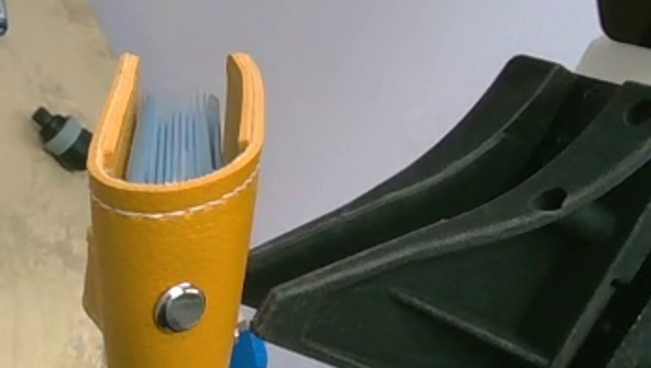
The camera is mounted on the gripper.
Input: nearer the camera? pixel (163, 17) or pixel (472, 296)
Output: pixel (472, 296)
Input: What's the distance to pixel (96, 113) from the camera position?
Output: approximately 0.812 metres
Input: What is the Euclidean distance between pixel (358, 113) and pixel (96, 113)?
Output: approximately 0.265 metres
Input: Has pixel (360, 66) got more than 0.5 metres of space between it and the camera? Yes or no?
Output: yes
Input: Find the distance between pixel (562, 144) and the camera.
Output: approximately 0.244 metres
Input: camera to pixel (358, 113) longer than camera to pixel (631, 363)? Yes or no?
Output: yes
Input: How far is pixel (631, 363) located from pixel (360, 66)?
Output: approximately 0.610 metres
